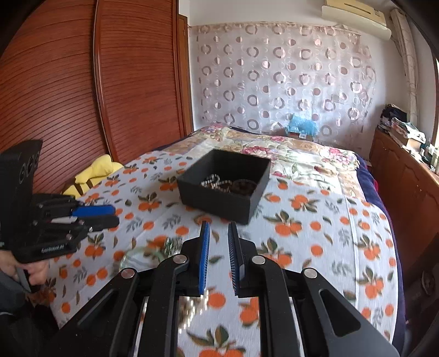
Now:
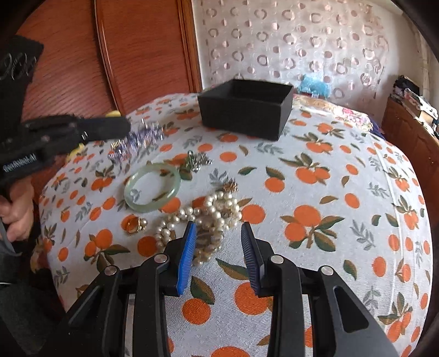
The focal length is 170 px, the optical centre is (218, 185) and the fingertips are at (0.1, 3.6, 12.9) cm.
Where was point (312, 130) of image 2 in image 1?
[285, 207]
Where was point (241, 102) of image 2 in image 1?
[214, 193]
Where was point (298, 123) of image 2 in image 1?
[273, 199]
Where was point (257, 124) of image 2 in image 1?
[229, 211]
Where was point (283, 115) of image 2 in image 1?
[254, 201]
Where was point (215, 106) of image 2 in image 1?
[192, 192]
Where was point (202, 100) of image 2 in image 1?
[181, 184]
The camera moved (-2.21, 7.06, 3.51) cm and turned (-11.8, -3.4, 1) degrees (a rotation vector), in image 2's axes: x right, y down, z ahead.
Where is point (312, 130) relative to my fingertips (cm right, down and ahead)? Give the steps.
Match in image 1: (285, 207)
Lens distortion: too large to triangulate
Depth ~ 24.1 cm
Right of the camera ~ 15.7 cm
Down from the camera ~ -9.1 cm
Offset = (right, down, depth) - fingertips = (15.7, -9.1, 24.1) - (0.1, 3.6, 12.9) = (15.6, -12.7, 11.2) cm
Between the fingers? no
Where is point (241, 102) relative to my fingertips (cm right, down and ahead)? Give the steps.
Match in image 1: (214, 193)
Lens distortion: too large to triangulate
Depth ~ 20.6 cm
Right of the camera ~ 3.1 cm
Down from the camera ~ -11.0 cm
Offset = (right, down, depth) - fingertips = (3.1, -11.0, 20.6) - (0.1, 3.6, 12.9) = (3.0, -14.6, 7.7) cm
Between the fingers? no
